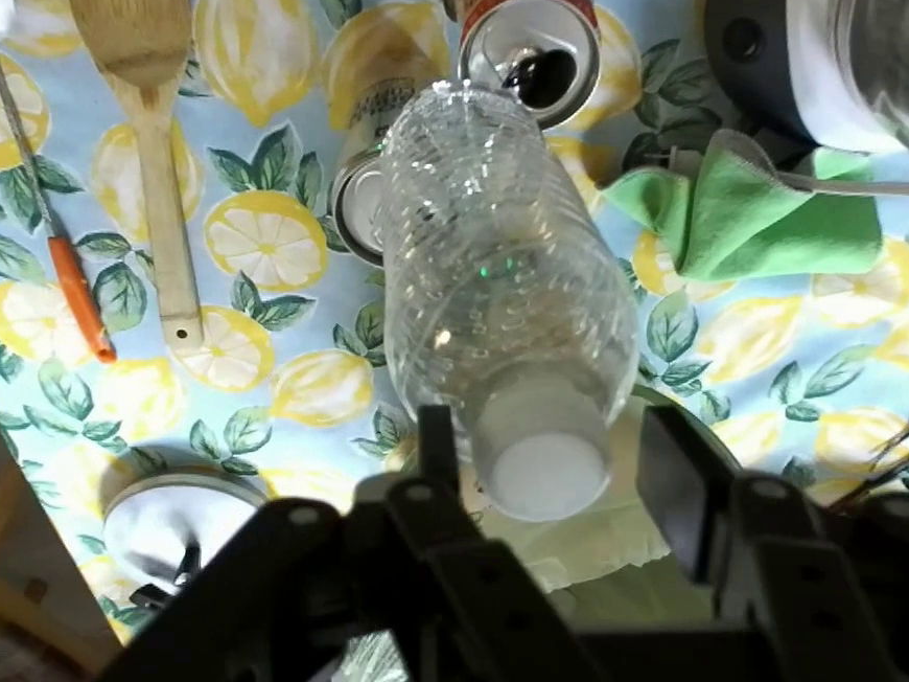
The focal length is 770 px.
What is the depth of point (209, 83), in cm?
44.7
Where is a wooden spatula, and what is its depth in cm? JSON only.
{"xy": [132, 12], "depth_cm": 41.8}
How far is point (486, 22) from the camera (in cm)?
28.9
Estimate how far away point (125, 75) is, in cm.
43.6
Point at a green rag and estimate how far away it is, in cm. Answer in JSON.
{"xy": [740, 226], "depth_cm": 44.8}
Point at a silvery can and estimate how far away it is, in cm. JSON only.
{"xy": [527, 19], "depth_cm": 28.6}
